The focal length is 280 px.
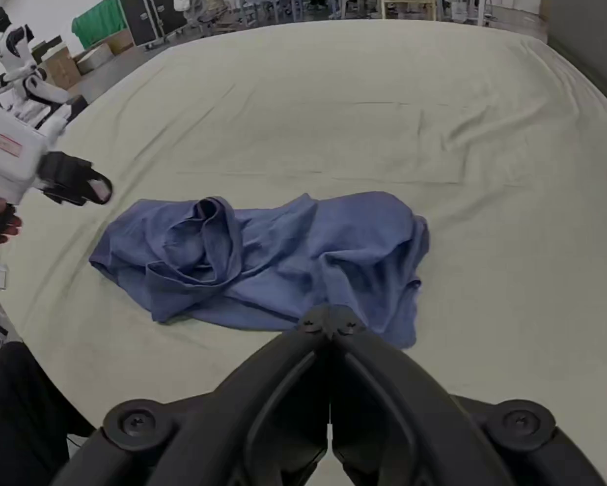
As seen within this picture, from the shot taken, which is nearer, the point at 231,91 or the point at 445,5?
the point at 231,91

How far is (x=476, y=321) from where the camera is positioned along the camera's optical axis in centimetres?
24.1

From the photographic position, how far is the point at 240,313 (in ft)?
0.964

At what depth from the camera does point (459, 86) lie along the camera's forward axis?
480mm

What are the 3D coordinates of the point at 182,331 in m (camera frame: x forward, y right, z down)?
(0.296, -0.137, 0.105)

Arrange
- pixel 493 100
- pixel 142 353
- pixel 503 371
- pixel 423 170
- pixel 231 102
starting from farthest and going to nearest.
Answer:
pixel 231 102, pixel 493 100, pixel 423 170, pixel 142 353, pixel 503 371

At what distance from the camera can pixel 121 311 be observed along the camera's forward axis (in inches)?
12.67

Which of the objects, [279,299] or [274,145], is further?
[274,145]

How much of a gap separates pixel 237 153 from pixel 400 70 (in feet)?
1.457

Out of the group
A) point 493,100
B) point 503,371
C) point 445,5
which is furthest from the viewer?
point 445,5

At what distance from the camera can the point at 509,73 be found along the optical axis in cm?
49.3

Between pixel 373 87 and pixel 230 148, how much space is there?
33.3 cm

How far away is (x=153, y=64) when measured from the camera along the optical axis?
106.8 cm

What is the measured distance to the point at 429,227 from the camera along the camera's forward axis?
31.3 cm

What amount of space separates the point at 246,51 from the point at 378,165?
807mm

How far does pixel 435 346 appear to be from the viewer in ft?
0.786

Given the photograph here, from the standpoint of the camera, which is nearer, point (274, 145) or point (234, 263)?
point (234, 263)

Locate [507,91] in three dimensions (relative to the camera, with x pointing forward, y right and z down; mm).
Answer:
(448, 460, -323)

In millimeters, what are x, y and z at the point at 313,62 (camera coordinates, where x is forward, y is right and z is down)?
(664, 19, -497)

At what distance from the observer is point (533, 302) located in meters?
0.231

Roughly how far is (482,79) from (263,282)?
656 millimetres

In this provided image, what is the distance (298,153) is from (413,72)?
15.25 inches

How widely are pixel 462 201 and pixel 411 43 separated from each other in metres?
0.670
